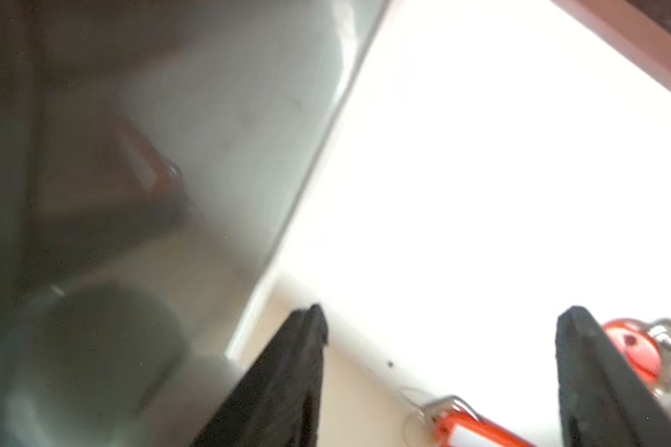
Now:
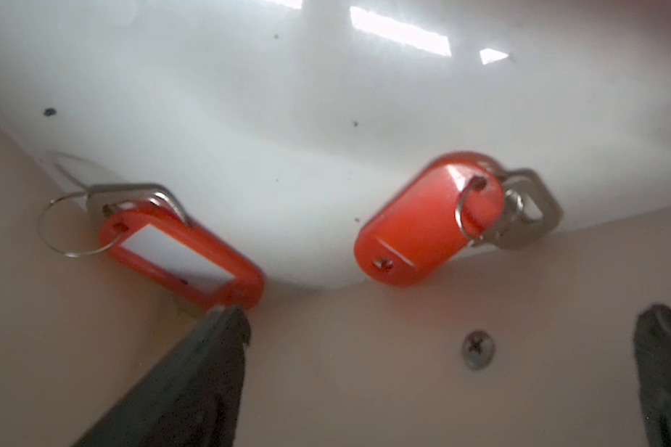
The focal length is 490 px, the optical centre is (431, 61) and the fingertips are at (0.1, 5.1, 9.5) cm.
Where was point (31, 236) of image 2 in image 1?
[401, 444]
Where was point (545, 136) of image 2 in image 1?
[663, 288]
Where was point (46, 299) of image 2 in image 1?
out of view
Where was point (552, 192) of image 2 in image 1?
out of view
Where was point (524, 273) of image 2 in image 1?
out of view
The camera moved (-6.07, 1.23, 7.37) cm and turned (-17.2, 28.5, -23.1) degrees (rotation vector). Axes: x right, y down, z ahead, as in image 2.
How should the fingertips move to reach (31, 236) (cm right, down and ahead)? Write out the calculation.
In image 1: (401, 444)
Lens distortion: small, but non-square pixels can throw off triangulation
Depth by eye ≈ 11.8 cm
Right of the camera ≈ -9.7 cm
Down from the camera ≈ 4.0 cm
From the fingertips = (right, down, depth) − fingertips = (-9.7, 4.0, 11.8) − (0.1, 5.1, 9.5) = (-9.8, -1.1, 2.3) cm
If I closed now, would that point be between the fingertips? no
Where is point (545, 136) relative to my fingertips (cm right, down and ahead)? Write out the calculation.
In image 1: (663, 288)
Lens distortion: small
Without the rotation = (663, 288) rotated by (17.2, -28.5, 23.1) degrees = (337, 135)
Shift in x = 337 − 545 = -208 px
Pixels from centre = 337 − 431 = -94 px
Depth = (focal length × move right − pixels from centre × move ahead) / shift = (490 × (-6.07) − (-94) × 7.37) / (-208) = (-2974.3 − (-692.78)) / (-208) = -2281.52 / (-208) = 11.0 cm
Right of the camera = (x − centre x) × depth / focal length = (545 − 431) × 11.0 / 490 = 2.6 cm
Down from the camera = (y − centre y) × depth / focal length = (136 − 61) × 11.0 / 490 = 1.7 cm
From the fingertips = (right, down, depth) − fingertips = (2.6, 1.7, 11.0) − (0.1, 5.1, 9.5) = (2.5, -3.4, 1.5) cm
If I closed now, would that point be between the fingertips? no
